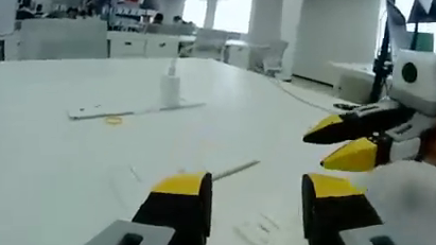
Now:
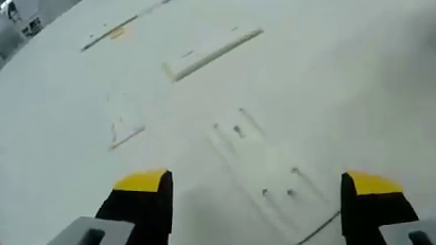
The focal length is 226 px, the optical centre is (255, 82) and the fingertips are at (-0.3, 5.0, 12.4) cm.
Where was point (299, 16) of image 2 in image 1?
[287, 158]
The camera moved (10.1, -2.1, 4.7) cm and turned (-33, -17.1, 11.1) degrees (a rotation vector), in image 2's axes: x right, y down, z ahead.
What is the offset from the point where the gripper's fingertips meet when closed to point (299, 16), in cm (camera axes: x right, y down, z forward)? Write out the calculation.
Match in image 1: (287, 158)
Lens distortion: small
Without the rotation = (287, 158) rotated by (33, 17.1, -11.1) degrees = (364, 9)
Disparity in x = 364 - 299 = 65 px
Pixels from centre = 364 - 255 = 109 px
Depth = (focal length × move right - pixels from centre × move ahead) / disparity = (226 × 10.1 - 109 × 4.7) / 65 = (2282.6 - 512.3) / 65 = 1770.3 / 65 = 27.2 cm
Right of the camera ≈ 5.6 cm
Down from the camera ≈ -8.3 cm
Offset = (right, down, depth) - fingertips = (5.6, -8.3, 27.2) - (-0.3, 5.0, 12.4) = (5.9, -13.3, 14.8) cm
Is that point where the fingertips would close? no
